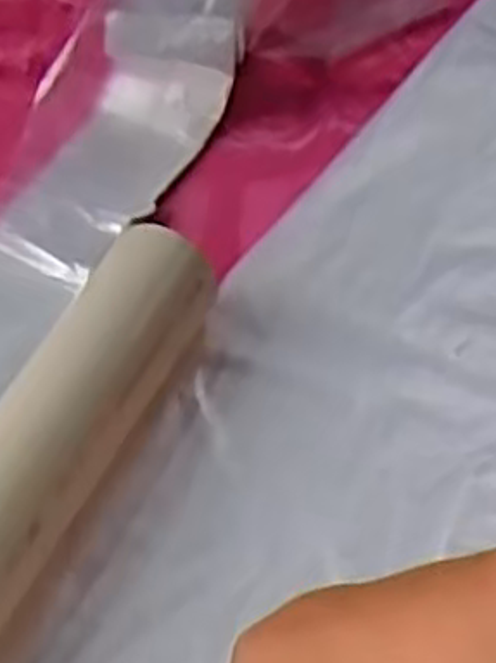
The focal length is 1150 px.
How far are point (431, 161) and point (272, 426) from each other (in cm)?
13.1

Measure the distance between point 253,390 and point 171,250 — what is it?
0.053 meters

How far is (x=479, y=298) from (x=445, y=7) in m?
0.160

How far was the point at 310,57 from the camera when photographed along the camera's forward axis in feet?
1.599

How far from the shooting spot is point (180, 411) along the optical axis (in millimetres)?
384

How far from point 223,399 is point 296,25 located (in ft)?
0.613

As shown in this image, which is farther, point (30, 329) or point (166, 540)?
point (30, 329)

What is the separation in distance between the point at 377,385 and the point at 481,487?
0.160 feet

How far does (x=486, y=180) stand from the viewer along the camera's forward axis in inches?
17.46

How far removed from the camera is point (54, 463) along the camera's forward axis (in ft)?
1.099

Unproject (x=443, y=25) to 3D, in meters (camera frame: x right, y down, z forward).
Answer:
(0.081, -0.127, 0.509)

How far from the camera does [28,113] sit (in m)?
0.458

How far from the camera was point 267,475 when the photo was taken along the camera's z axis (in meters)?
0.368

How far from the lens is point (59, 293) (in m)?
0.413

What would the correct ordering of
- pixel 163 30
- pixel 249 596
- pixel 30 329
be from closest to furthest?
pixel 249 596
pixel 30 329
pixel 163 30

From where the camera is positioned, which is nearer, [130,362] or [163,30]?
[130,362]

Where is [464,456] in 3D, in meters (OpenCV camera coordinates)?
(0.069, 0.040, 0.370)

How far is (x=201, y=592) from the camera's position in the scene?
34.6cm

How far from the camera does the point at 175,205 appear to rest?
0.445 m

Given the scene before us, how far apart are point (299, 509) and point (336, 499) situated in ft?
0.039

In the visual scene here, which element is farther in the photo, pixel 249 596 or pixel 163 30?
pixel 163 30

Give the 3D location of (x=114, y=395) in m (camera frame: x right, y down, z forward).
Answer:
(-0.041, 0.020, 0.352)

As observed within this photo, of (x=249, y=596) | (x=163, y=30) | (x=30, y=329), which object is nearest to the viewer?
(x=249, y=596)
